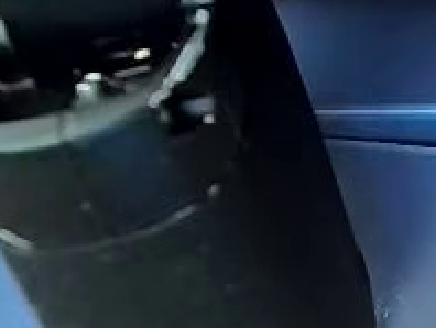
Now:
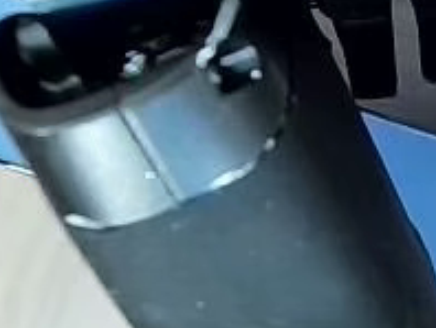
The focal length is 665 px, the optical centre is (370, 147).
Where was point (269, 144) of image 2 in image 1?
moved
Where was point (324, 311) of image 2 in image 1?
moved
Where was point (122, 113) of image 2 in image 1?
moved
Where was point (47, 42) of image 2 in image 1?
on the gripper
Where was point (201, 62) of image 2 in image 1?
moved
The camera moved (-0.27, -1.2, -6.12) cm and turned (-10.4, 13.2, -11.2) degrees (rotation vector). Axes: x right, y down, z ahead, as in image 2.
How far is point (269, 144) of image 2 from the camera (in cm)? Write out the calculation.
Same point in image 1: it moved, so can't triangulate
Estimated depth: about 5.7 cm
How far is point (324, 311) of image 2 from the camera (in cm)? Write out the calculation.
Same point in image 1: it moved, so can't triangulate
Estimated depth: about 6.3 cm
